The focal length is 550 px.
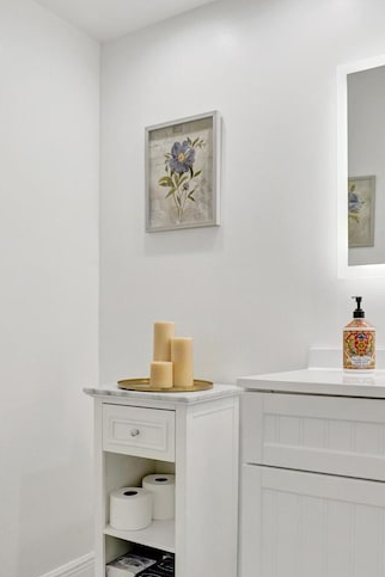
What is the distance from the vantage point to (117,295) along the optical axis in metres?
2.16

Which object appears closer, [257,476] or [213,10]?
[257,476]

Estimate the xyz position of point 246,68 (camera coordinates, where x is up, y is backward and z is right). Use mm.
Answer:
(746, -1916, 186)

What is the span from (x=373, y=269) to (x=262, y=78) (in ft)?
2.48

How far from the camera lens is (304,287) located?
176 cm

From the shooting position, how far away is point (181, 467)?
155cm

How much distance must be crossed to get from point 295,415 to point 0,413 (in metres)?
1.03

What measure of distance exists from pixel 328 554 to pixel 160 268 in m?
1.19

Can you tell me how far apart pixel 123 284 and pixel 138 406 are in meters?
0.63

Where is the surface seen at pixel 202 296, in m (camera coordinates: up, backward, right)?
(-0.03, -1.96, 0.04)

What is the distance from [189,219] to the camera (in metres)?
1.98

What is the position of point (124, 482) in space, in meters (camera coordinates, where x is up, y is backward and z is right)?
(-0.67, -1.85, -0.23)

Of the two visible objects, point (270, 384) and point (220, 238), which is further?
point (220, 238)

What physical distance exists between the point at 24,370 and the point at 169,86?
1163 millimetres

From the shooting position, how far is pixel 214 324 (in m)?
1.93

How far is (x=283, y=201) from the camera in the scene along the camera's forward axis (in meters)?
1.82

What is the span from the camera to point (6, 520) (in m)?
1.76

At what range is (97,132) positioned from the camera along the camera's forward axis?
2.25 meters

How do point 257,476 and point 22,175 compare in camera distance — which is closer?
point 257,476

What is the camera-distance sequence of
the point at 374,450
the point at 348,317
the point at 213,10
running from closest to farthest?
1. the point at 374,450
2. the point at 348,317
3. the point at 213,10

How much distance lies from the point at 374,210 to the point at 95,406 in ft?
3.49

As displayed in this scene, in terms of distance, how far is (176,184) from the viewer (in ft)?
6.63

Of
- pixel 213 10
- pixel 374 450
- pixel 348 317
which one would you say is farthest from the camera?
pixel 213 10
